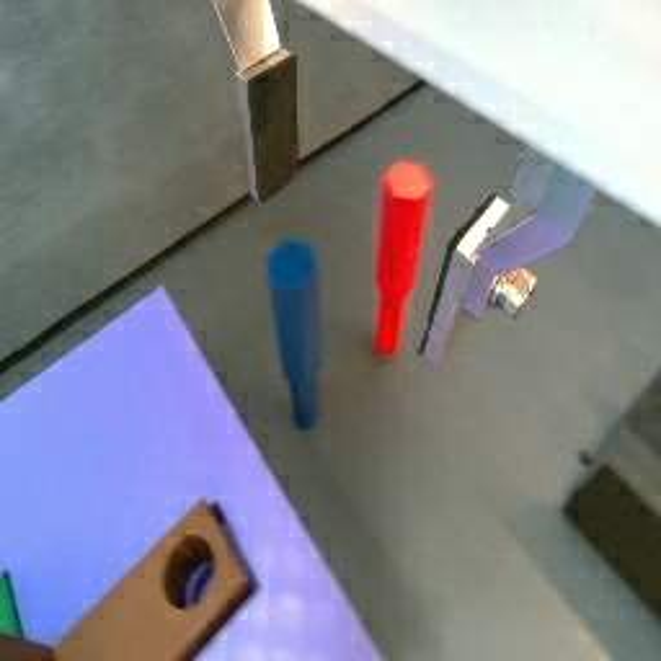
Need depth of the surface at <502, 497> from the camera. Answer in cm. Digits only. 22.1
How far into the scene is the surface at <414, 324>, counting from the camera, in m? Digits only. 0.277
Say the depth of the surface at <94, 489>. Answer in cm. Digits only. 17.3
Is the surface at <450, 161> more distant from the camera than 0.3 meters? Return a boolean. true
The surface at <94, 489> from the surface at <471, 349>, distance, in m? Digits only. 0.221
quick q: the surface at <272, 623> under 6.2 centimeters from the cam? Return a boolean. false
